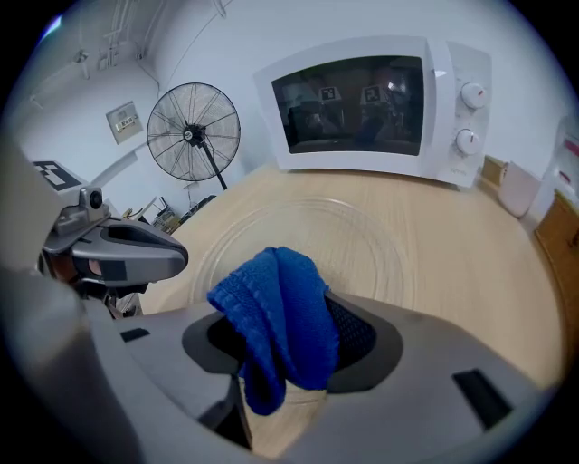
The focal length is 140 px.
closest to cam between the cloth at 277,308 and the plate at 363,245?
the cloth
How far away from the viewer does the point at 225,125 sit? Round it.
89 centimetres
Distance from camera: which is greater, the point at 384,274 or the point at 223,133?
the point at 223,133
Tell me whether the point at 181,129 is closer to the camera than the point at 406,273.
no
